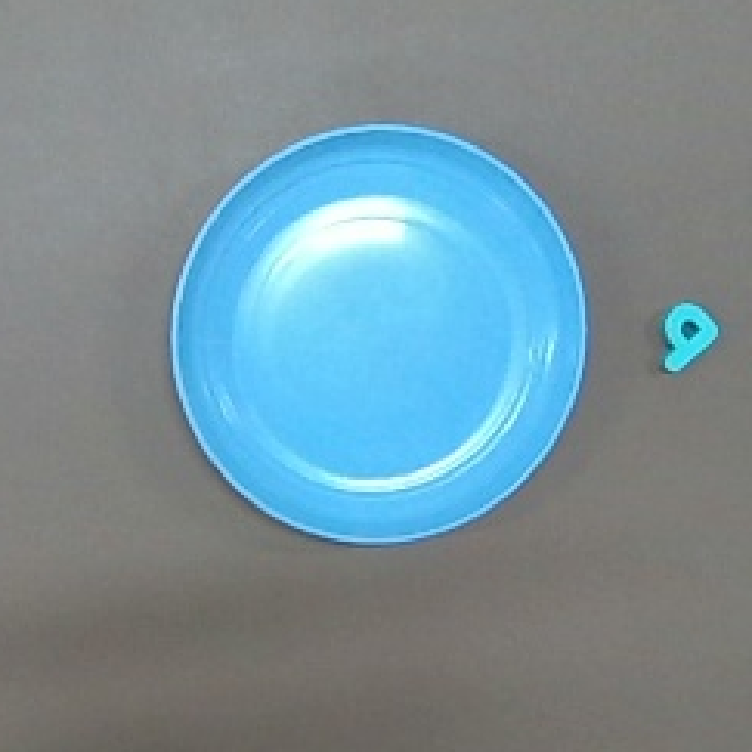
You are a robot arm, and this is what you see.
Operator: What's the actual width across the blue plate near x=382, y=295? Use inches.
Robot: 7.7 inches.
